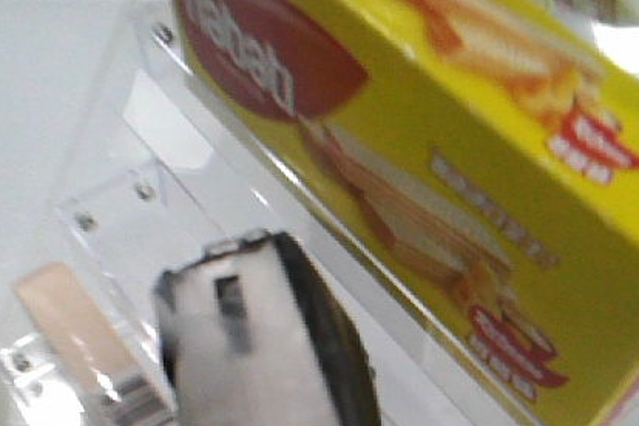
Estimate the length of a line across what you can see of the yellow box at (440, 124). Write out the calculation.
Actual size ≈ 8.6 cm
Opposite edges: (348, 228), (543, 11)
Apparent size = √((543 - 348)² + (228 - 11)²) = 292 px
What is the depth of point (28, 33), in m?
0.543
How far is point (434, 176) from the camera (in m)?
0.193
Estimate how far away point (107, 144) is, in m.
0.486
